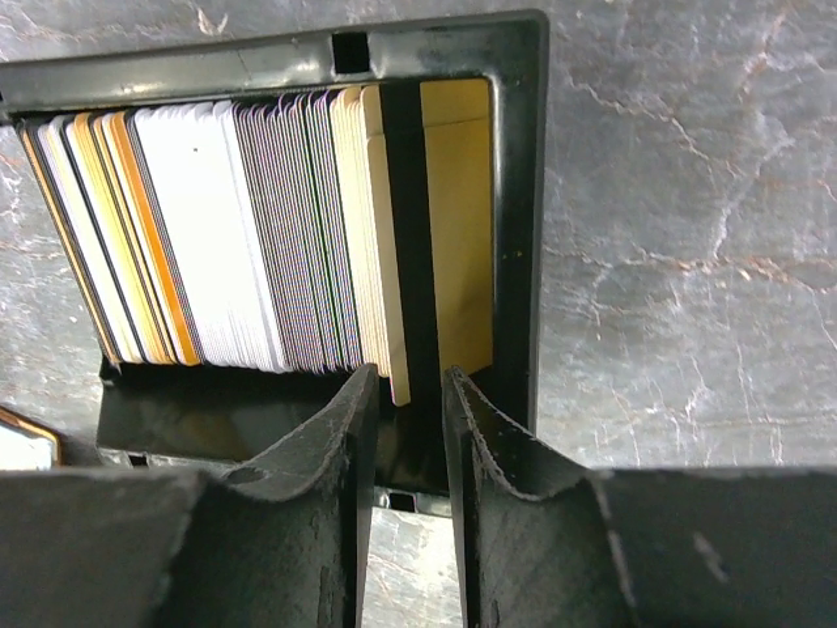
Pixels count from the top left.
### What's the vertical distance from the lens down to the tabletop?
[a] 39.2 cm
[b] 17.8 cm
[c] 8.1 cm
b

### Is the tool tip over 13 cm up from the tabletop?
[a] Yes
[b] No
b

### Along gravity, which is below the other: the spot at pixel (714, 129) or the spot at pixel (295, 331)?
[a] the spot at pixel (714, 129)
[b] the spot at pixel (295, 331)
a

